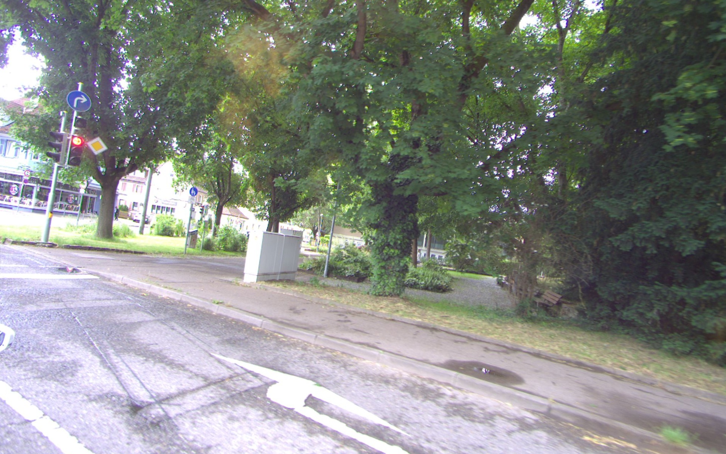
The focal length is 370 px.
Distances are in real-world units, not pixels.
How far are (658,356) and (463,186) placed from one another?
15.3 feet

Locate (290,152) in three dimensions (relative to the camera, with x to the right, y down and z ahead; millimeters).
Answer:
(-2188, -2420, 11067)

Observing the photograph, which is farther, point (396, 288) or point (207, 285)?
point (396, 288)

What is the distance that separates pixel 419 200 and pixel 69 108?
13.3 metres

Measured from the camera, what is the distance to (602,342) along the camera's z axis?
7.63m

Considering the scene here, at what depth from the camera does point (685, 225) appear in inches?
250

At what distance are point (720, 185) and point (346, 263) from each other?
523 inches

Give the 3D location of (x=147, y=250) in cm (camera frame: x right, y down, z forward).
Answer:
(-890, 52, 1527)

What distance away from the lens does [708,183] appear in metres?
6.28

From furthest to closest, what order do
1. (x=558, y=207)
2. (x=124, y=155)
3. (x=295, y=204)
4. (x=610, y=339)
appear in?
1. (x=295, y=204)
2. (x=124, y=155)
3. (x=558, y=207)
4. (x=610, y=339)

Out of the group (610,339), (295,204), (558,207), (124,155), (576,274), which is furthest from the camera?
(295,204)

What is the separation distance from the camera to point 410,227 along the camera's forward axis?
31.0 feet

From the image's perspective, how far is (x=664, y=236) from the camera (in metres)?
6.65

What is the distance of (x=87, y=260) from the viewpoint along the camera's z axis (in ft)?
33.9

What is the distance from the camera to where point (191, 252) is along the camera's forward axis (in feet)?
57.6

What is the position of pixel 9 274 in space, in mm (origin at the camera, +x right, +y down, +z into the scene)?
(-6673, 665, 7004)

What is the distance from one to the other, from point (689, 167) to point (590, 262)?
9.32 ft

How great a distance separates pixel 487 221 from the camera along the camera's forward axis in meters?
8.10

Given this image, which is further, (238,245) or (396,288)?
(238,245)

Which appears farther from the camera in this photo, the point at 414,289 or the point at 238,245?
the point at 238,245

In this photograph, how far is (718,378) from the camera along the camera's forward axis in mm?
5812

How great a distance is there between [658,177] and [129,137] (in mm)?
17464

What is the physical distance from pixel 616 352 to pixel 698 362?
1.34 m
